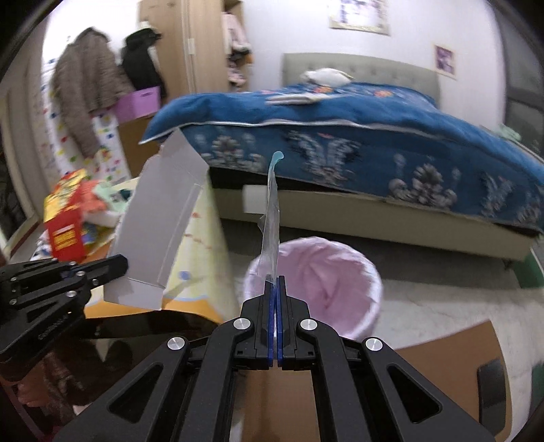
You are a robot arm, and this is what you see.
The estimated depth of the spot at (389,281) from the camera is 26.9 inches.
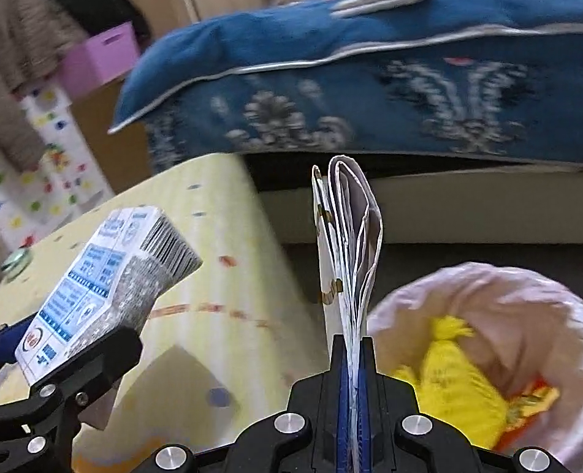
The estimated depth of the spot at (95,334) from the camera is 5.5 inches.
